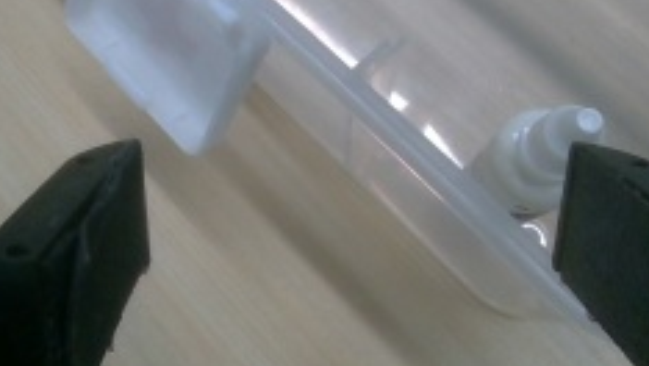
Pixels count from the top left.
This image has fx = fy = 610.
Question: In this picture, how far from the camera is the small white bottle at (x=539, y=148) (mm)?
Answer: I'd estimate 176mm.

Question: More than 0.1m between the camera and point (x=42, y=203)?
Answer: no

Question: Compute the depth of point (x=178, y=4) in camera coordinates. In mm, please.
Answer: Its depth is about 164mm.

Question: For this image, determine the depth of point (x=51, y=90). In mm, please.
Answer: Roughly 245mm from the viewpoint.

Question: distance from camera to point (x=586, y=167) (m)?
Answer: That's 0.095m.

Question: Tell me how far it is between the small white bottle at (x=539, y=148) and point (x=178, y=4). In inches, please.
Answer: Close to 4.3in.

